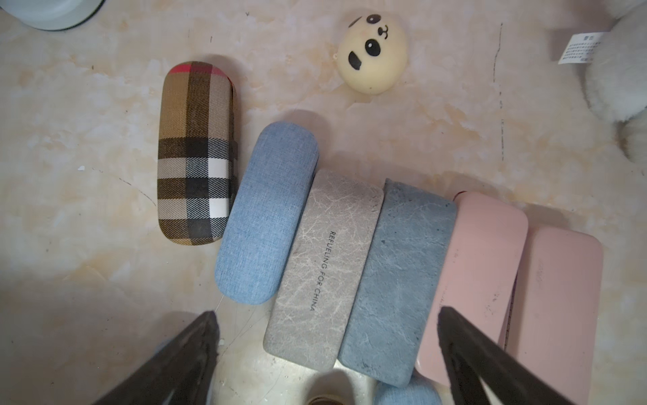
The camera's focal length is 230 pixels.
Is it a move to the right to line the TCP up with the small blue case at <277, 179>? No.
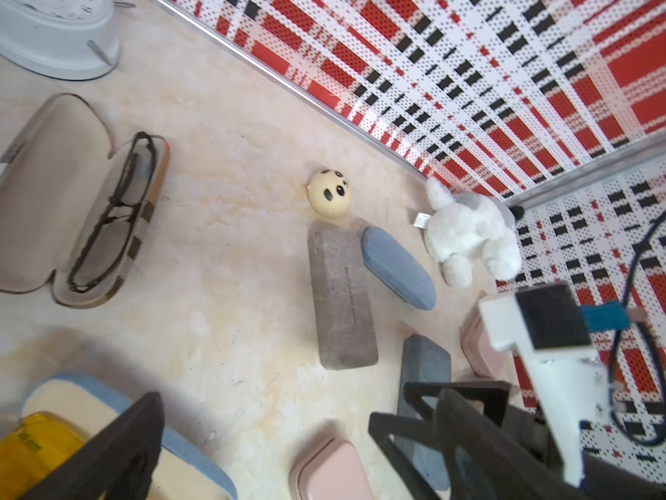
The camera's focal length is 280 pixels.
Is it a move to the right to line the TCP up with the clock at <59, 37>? No.
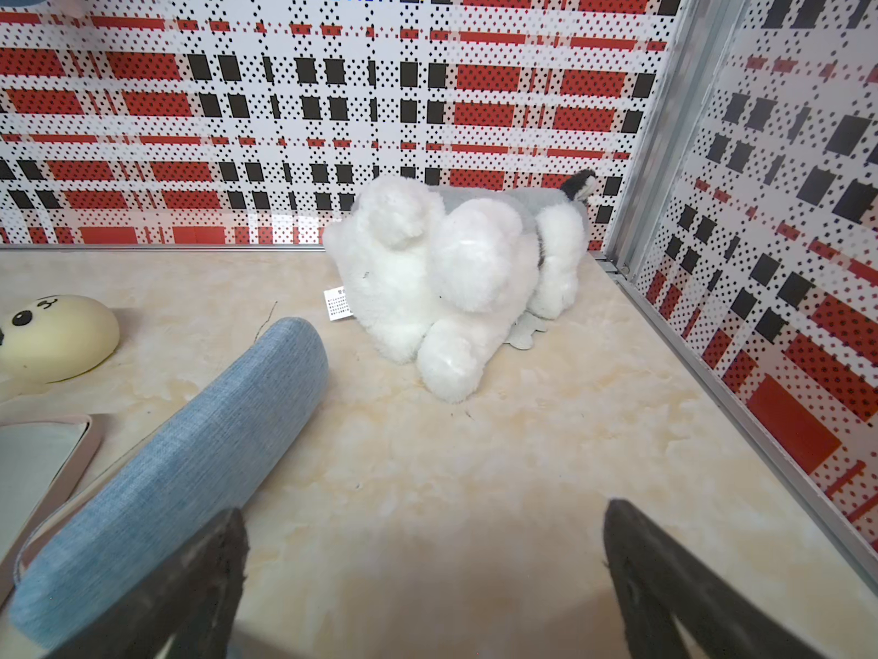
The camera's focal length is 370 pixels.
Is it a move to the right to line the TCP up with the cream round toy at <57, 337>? No.
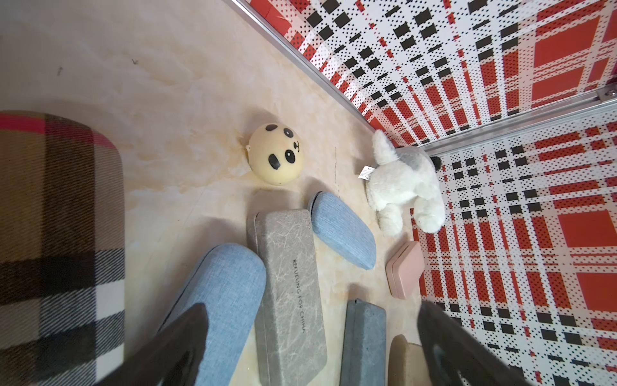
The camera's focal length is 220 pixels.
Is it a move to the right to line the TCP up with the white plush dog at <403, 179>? Yes.
